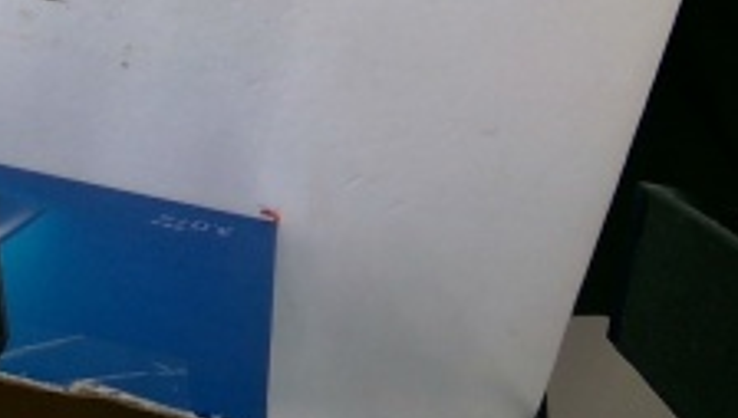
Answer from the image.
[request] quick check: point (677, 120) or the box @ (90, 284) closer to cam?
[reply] box @ (90, 284)
